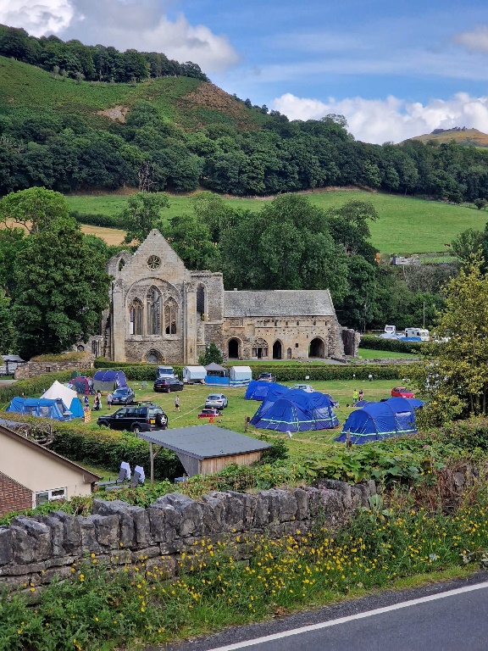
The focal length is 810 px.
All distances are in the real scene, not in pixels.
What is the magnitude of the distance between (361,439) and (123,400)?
15.9 meters

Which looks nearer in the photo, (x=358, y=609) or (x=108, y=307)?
(x=358, y=609)

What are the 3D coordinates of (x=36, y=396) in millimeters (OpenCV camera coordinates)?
(-11870, 4054, 46531)

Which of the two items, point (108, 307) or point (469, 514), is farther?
point (108, 307)

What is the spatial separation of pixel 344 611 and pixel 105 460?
73.2 feet

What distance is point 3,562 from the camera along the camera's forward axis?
7797 mm

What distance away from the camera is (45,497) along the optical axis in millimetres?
17172

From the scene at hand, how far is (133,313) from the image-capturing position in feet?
222

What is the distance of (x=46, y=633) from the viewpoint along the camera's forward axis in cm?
761

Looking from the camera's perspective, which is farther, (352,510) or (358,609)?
(352,510)

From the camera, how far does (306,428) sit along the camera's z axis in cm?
3997

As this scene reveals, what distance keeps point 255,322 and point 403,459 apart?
58.5 m

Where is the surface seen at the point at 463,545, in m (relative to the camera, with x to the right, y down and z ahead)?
(2.79, 2.79, 10.32)

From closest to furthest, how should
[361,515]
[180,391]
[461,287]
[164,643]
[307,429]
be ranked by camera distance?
[164,643] < [361,515] < [461,287] < [307,429] < [180,391]

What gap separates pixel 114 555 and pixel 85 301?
4955cm

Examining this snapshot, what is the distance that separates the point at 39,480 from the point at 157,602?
31.2 ft

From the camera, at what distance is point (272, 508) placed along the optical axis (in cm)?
964

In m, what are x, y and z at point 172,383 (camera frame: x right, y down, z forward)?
(-4.64, 3.76, 52.62)

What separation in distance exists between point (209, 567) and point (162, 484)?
2.03m

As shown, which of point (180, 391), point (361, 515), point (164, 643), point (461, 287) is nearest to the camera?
point (164, 643)

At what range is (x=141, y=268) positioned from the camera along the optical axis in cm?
6762

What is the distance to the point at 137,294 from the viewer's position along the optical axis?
67.6 meters

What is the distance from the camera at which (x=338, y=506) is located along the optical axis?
10.2 m
